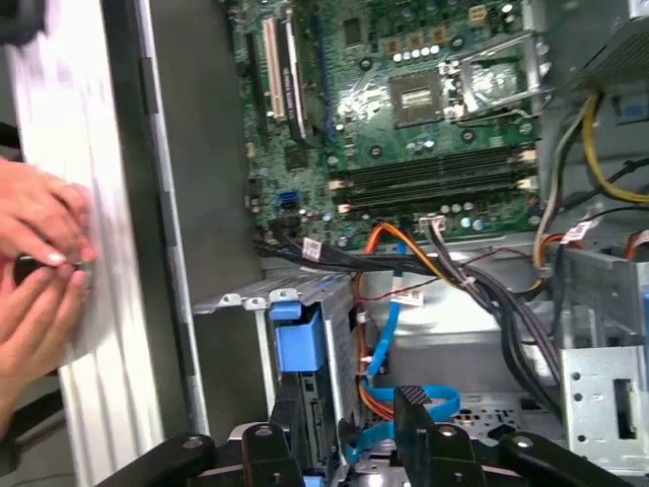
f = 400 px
[request] Need the farther of pixel (488, 250) and pixel (200, 174) from the camera.
[reply] pixel (488, 250)
[request] Out of pixel (128, 224) and pixel (236, 166), which is closer in?
[reply] pixel (236, 166)
[request] Please give distance of pixel (519, 163) from pixel (488, 250). In metres, please. Just the number.
[reply] 0.073
[request] Say the depth of pixel (249, 347). In metres, please. Just the number.
[reply] 0.347
[request] Which has the larger depth value, pixel (566, 468) or pixel (519, 163)?
[reply] pixel (519, 163)
[request] How far is pixel (566, 468) away from pixel (128, 224) (metres)? Just the number.
[reply] 0.451
